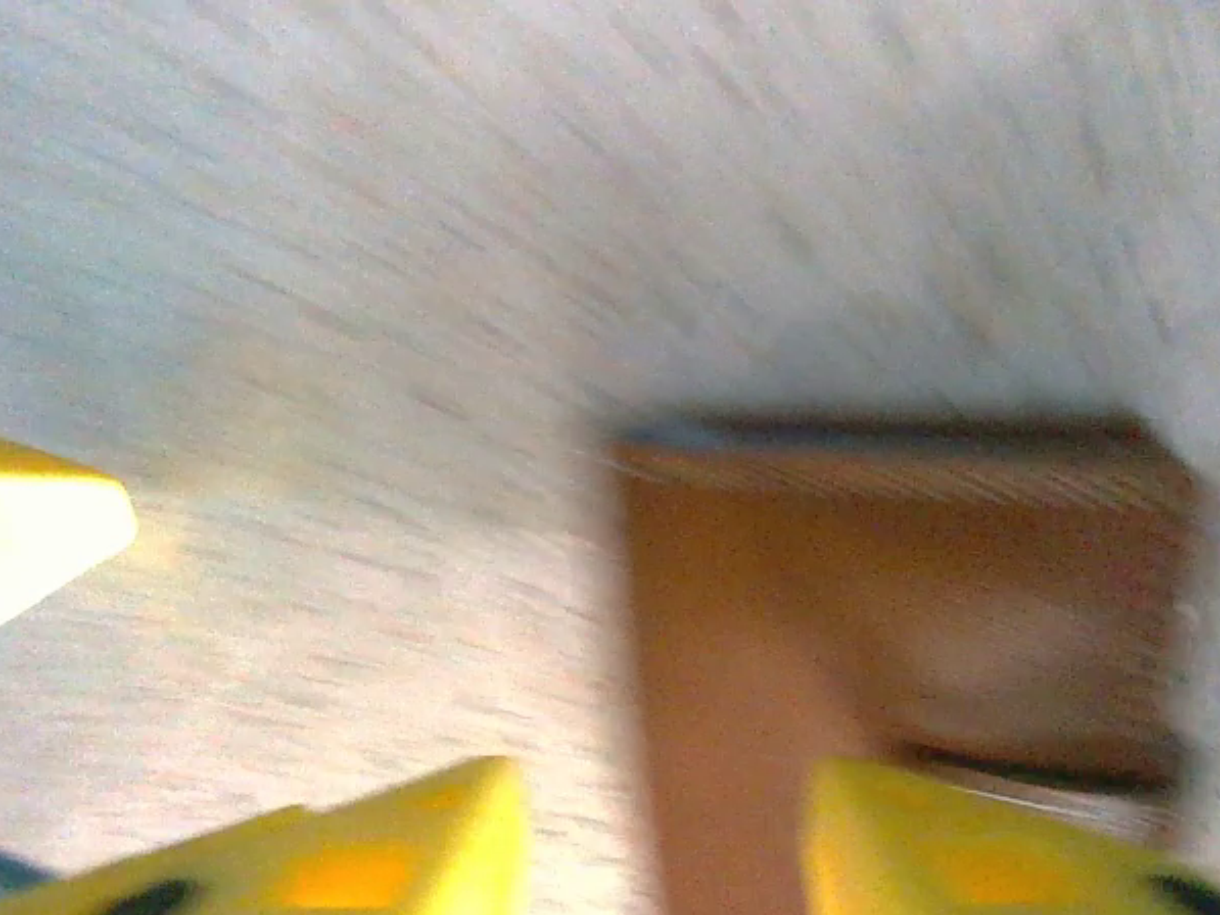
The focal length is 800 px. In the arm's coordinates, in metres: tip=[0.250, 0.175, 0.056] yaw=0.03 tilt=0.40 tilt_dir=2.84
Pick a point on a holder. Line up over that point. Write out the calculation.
Holder: at (896, 613)
Going straight down, the gripper lands at: (756, 636)
Gap right in the picture: about 0.020 m
Gap up in the picture: about 0.007 m
Picture right, in the arm's axes = (cos(yaw), sin(yaw)) = (cos(0.03), sin(0.03)) = (1.000, 0.030)
Picture up, in the arm's axes = (-sin(yaw), cos(yaw)) = (-0.030, 1.000)
Move = gap right * picture right + gap up * picture up = 0.020 * (1.000, 0.030) + 0.007 * (-0.030, 1.000) = (0.020, 0.008) m
New position = tip + move = (0.250, 0.175) + (0.020, 0.008) = (0.270, 0.183) m
Distance to move = sqrt(0.020^2 + 0.008^2) = 0.022 m
Already lined up (within 0.02 m)? 0.022 >= 0.02, so no
